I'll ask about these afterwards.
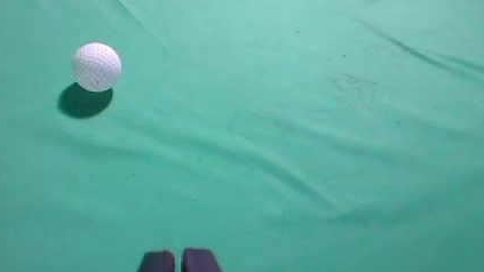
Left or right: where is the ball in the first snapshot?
left

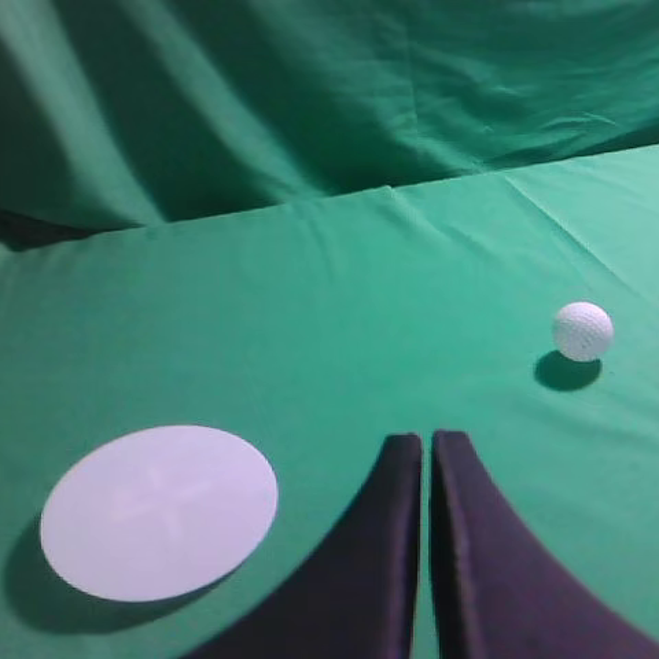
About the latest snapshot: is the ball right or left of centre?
right

